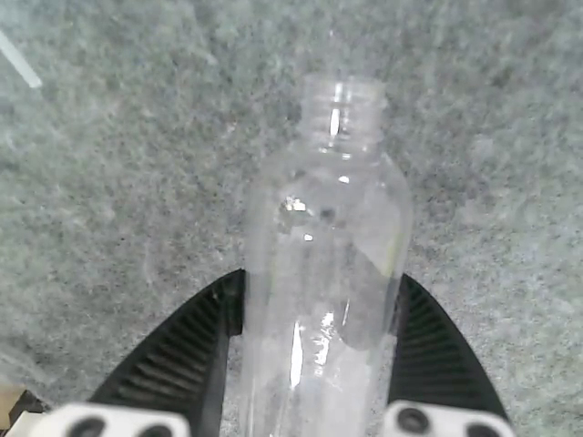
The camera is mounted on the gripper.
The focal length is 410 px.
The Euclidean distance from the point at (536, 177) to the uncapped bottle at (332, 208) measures 76 millimeters.
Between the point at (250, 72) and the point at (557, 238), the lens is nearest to the point at (250, 72).
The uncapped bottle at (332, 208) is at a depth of 132 millimeters.
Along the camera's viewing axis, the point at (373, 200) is 134 millimeters out.
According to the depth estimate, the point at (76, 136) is 131 millimeters from the camera.
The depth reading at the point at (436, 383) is 86 millimeters.
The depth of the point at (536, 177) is 147 millimeters.
